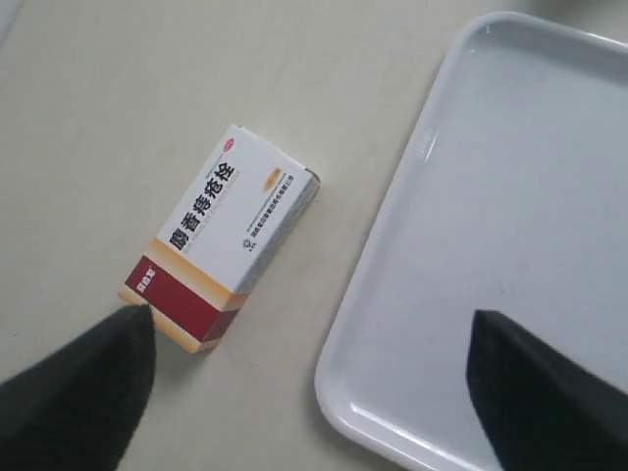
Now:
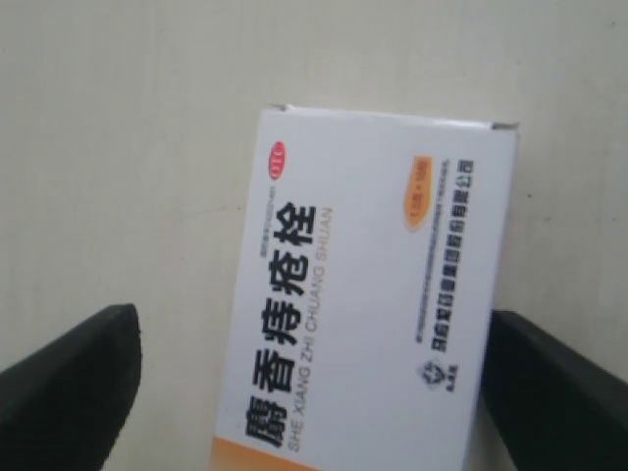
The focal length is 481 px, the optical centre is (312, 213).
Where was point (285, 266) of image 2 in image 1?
[213, 185]
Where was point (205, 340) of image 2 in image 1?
[163, 209]
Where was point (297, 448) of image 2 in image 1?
[186, 253]
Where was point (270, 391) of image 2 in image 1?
[186, 228]
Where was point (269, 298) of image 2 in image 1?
[201, 195]
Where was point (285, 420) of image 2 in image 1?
[186, 241]
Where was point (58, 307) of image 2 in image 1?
[95, 164]
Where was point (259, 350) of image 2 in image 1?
[188, 212]
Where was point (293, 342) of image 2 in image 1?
[203, 214]
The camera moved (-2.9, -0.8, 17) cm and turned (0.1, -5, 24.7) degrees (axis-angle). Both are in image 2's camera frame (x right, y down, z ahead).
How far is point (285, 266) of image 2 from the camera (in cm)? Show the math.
In image 1: (213, 185)
Lens distortion: small
Corrected for the turn = (213, 185) rotated by (-0.1, 5, -24.7) degrees = (252, 221)
Shift in y = 221 − 266 = -45 px
Pixels from centre = 221 − 213 = 8 px
Depth = (focal length × move down − pixels from centre × move ahead) / shift = (481 × (-0.8) − 8 × 17) / (-45) = (-384.8 − 136) / (-45) = -520.8 / (-45) = 11.6 cm
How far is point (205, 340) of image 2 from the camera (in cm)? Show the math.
In image 1: (163, 209)
Lens distortion: small
Corrected for the turn = (163, 209) rotated by (-0.1, 5, -24.7) degrees = (218, 262)
Shift in y = 262 − 340 = -78 px
Pixels from centre = 262 − 213 = 49 px
Depth = (focal length × move down − pixels from centre × move ahead) / shift = (481 × (-0.8) − 49 × 17) / (-78) = (-384.8 − 833) / (-78) = -1217.8 / (-78) = 15.6 cm
